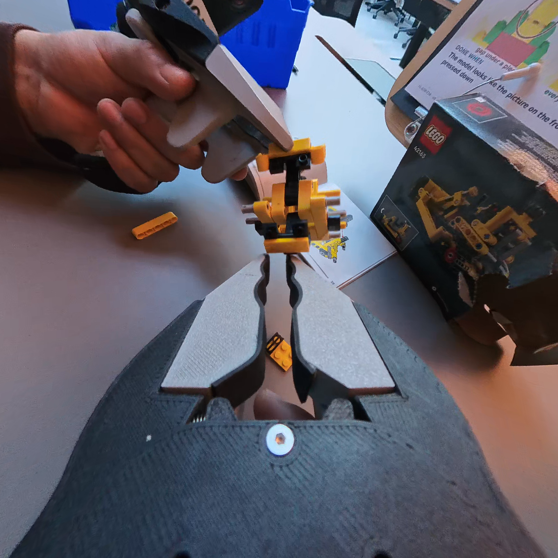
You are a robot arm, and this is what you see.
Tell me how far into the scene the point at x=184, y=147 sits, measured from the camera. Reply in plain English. The point at x=184, y=147 appears at a camera distance of 14.0 cm.
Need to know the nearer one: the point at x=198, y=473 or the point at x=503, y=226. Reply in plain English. In this photo, of the point at x=198, y=473 and the point at x=503, y=226, the one closer to the camera is the point at x=198, y=473.
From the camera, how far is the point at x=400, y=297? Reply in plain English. The camera is separated from the point at x=400, y=297 by 22.7 cm.
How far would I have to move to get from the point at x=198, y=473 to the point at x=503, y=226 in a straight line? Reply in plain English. The 3D distance between the point at x=198, y=473 and the point at x=503, y=226 comes to 21.3 cm.
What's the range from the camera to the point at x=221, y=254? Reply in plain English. The camera depth at the point at x=221, y=254 is 21.3 cm.
